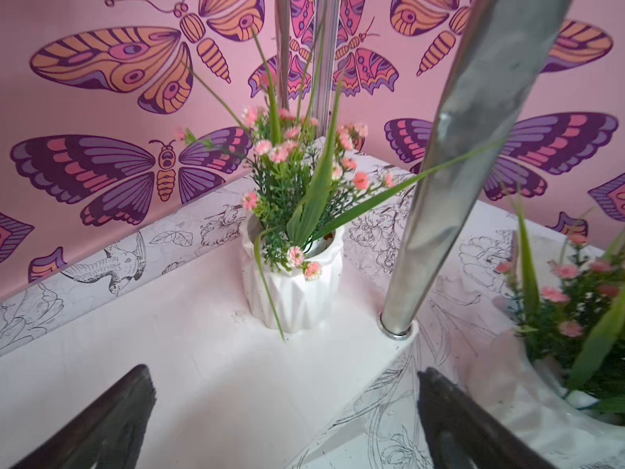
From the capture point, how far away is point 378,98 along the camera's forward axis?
560 mm

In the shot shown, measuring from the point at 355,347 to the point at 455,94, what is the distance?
186 mm

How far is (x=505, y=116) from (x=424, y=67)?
1.407ft

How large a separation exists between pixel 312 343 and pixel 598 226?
49.3 cm

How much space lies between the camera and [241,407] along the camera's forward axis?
194 mm

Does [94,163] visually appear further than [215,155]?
No

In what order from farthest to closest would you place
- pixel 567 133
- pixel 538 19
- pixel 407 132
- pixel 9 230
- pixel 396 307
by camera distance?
pixel 407 132, pixel 567 133, pixel 9 230, pixel 396 307, pixel 538 19

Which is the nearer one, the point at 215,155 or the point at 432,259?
the point at 432,259

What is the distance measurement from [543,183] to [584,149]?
6.2cm

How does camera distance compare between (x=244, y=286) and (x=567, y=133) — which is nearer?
(x=244, y=286)

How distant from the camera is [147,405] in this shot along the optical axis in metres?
0.082

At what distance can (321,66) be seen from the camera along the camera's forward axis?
0.572 m

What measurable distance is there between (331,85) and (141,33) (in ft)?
1.273

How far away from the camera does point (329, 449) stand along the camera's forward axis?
0.778 ft

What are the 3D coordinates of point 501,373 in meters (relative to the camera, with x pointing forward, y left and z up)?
(0.235, -0.151, -0.105)

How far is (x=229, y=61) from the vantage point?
1.415ft

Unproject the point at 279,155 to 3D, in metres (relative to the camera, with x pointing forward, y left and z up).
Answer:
(0.144, 0.019, 0.040)

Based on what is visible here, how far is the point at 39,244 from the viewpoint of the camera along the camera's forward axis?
33.6cm

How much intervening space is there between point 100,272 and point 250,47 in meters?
0.410

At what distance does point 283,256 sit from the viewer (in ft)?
0.604

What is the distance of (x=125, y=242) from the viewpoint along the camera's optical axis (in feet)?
1.263

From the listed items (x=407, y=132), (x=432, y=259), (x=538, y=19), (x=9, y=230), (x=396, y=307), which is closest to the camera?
(x=538, y=19)

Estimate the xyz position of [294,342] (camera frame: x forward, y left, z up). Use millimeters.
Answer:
(233, 17, -87)
